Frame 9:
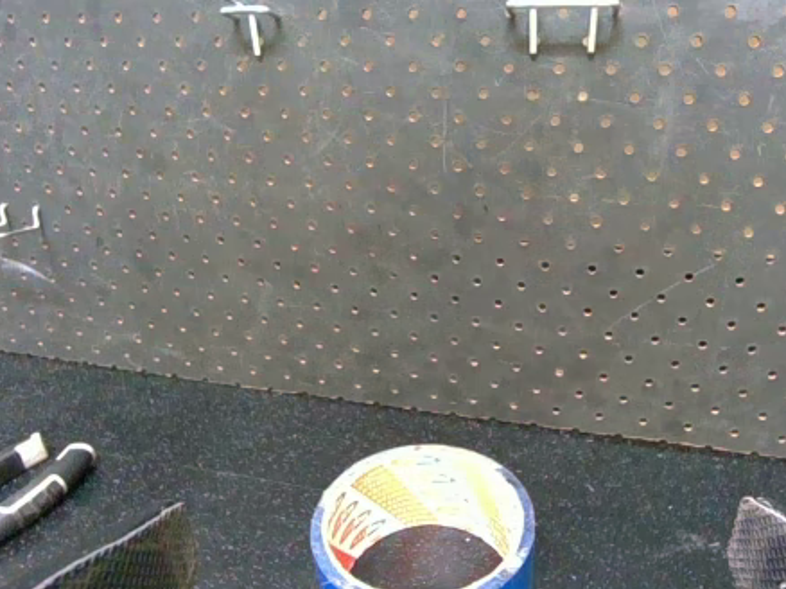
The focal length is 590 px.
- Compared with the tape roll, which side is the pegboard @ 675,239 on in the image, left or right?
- Right
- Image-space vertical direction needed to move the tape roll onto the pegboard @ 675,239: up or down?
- Up
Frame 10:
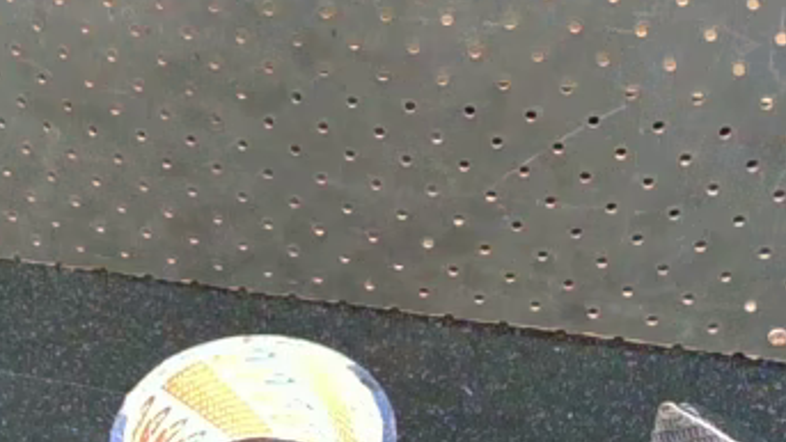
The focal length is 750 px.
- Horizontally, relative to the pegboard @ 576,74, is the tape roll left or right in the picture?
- Left
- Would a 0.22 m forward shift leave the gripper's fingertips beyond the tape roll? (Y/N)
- Y
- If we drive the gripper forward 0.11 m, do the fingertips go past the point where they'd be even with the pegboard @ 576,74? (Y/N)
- N
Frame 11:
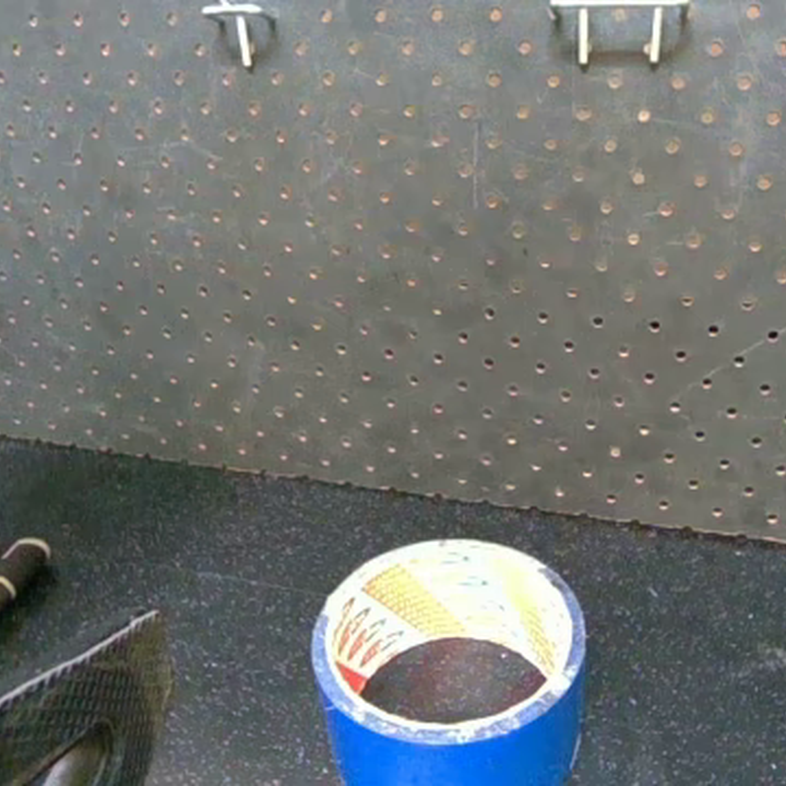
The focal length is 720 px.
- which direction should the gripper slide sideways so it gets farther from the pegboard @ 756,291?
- Left
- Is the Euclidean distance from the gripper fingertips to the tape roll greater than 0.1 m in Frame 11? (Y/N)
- Y
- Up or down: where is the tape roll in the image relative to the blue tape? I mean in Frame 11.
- Up
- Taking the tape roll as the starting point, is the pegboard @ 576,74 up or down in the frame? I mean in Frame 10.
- Up
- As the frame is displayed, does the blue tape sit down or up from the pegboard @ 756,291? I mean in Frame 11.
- Down
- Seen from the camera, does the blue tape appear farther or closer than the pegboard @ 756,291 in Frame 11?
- Closer
